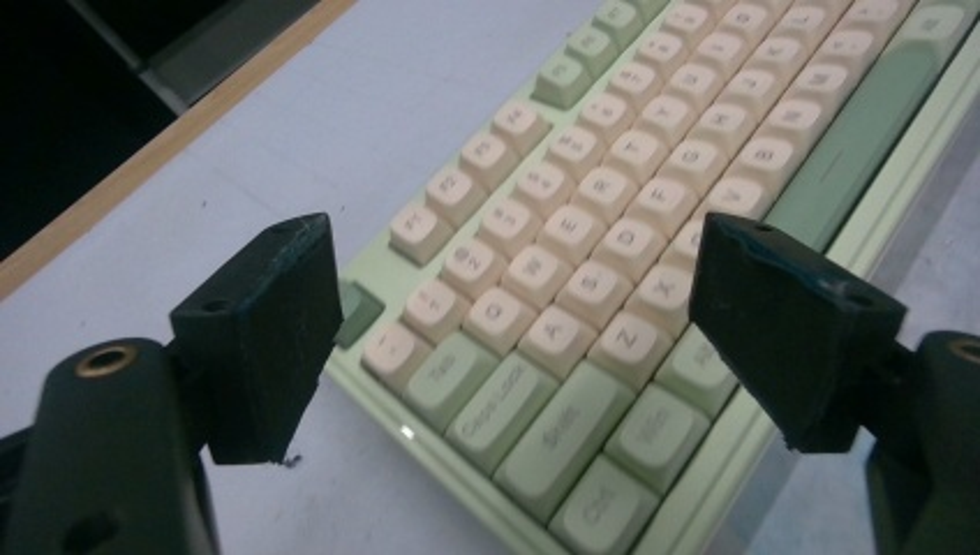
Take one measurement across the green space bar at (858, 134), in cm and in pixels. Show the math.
Actual span ≈ 1.7 cm
Edges: (838, 120), (887, 154)
Apparent span = √((887 − 838)² + (154 − 120)²) = 60 px
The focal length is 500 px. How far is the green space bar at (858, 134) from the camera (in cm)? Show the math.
Distance = focal length × actual span / apparent span = 500 × 1.7 / 60 = 14.2 cm
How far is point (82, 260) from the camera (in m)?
0.304
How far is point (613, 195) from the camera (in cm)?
16.5
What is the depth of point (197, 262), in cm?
26.7
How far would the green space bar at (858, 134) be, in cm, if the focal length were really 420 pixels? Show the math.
Distance = focal length × actual span / apparent span = 420 × 1.7 / 60 = 11.9 cm
